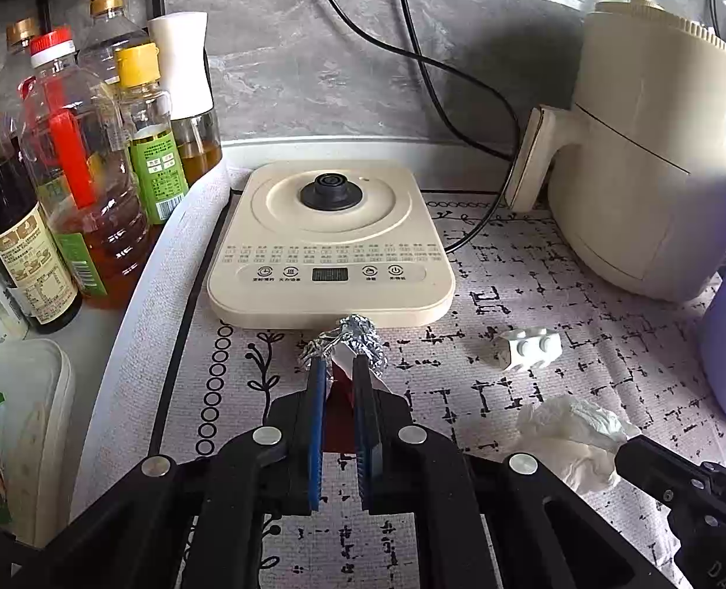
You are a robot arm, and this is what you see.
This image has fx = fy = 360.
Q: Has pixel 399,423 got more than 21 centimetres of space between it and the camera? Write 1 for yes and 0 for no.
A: 0
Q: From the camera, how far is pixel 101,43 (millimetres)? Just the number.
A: 218
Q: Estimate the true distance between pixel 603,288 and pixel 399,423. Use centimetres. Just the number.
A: 29.9
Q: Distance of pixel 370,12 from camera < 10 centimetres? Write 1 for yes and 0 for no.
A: 0
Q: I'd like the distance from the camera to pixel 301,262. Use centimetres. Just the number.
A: 25.2
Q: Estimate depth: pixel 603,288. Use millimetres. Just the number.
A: 289
